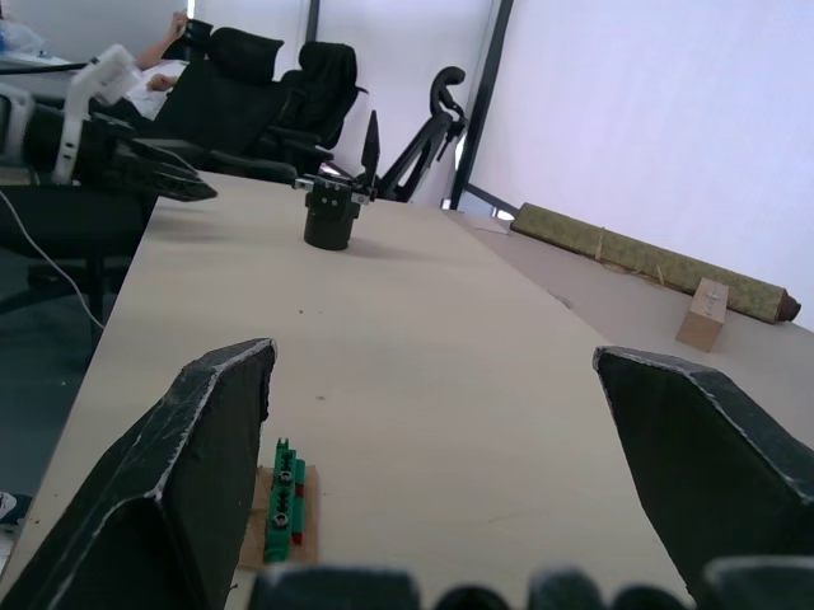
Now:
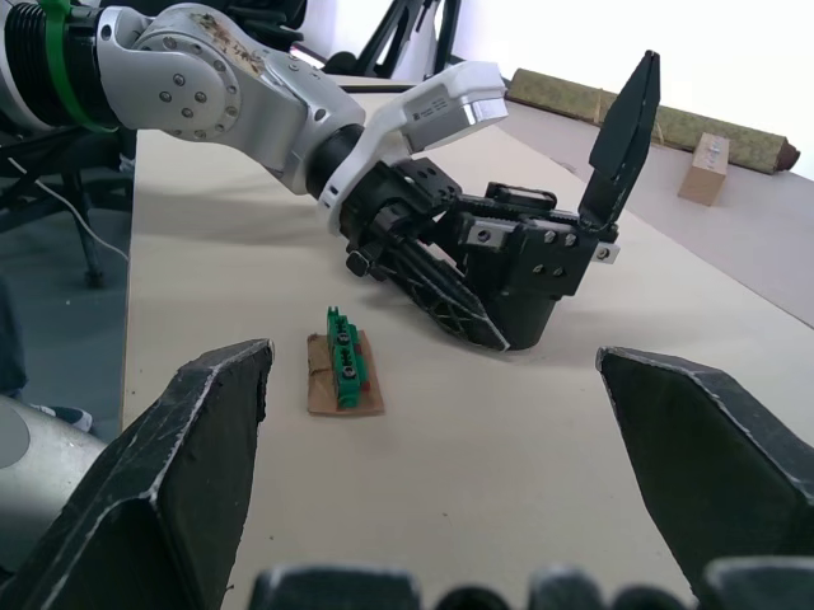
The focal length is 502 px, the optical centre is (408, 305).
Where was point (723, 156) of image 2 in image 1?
[721, 303]
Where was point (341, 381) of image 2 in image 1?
[270, 531]
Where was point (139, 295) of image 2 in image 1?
[85, 404]
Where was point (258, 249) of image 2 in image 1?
hidden
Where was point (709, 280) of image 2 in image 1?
hidden
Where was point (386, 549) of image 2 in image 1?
out of view
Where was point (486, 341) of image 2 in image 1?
hidden
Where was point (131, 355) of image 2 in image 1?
[52, 473]
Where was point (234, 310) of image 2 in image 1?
hidden
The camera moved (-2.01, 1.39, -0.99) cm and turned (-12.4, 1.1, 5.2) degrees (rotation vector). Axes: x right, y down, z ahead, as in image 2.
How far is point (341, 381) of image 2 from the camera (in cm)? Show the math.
Same point in image 1: (270, 531)
Lens distortion: small
Corrected for the turn = (270, 531) rotated by (12.4, -1.1, -5.2) degrees = (285, 422)
Disparity in x = 285 - 341 = -56 px
Pixels from centre = 285 - 408 = -123 px
Depth = (focal length * move right - pixels from centre * move ahead) / disparity = (502 * (-2.01) - (-123) * (-0.99)) / (-56) = (-1009.02 - 121.77) / (-56) = -1130.79 / (-56) = 20.2 cm
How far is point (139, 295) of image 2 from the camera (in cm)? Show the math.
Same point in image 1: (85, 404)
Lens distortion: small
Corrected for the turn = (85, 404) rotated by (12.4, -1.1, -5.2) degrees = (85, 324)
Disparity in x = 85 - 139 = -54 px
Pixels from centre = 85 - 408 = -323 px
Depth = (focal length * move right - pixels from centre * move ahead) / disparity = (502 * (-2.01) - (-323) * (-0.99)) / (-54) = (-1009.02 - 319.77) / (-54) = -1328.79 / (-54) = 24.6 cm
